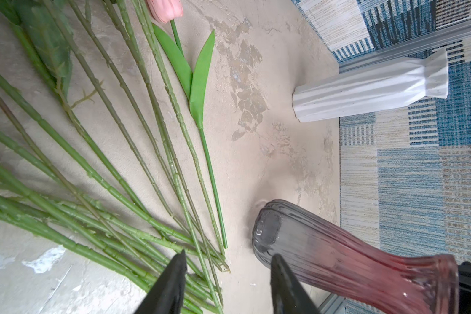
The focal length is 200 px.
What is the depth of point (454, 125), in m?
0.546
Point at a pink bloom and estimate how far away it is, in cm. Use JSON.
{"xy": [164, 3], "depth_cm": 20.3}
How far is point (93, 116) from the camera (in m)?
0.180
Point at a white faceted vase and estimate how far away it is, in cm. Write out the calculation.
Location: (385, 85)
Edges: (367, 66), (375, 110)
Apparent span = √((375 − 367)² + (110 − 66)²) = 45 px
Physical span ≈ 7.7 cm
Depth = focal length × physical span / apparent span = 200 × 7.7 / 45 = 34.2 cm
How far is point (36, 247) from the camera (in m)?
0.150
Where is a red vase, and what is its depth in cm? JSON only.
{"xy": [409, 287], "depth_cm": 21.2}
